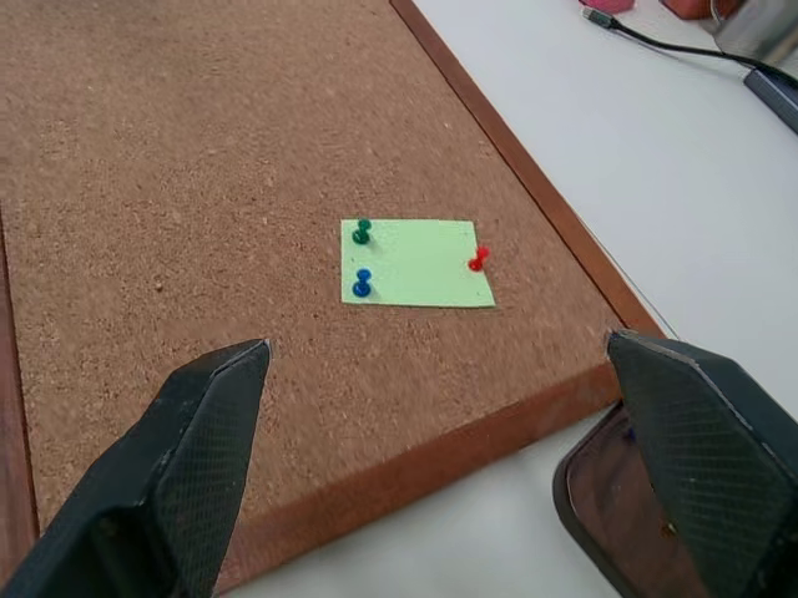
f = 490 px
Q: Quick check: is the green note at (418, 264) narrow enough for fingers that open to 2.7 cm?
A: no
Q: The spot occupied by the red pushpin at (476, 261) is where the green note at (418, 264) needs to end up; what move in the camera's left/right, up/down and forward/back directions gets it there? I need it in centimetres. Round it.
A: right: 3 cm / up: 0 cm / forward: 0 cm
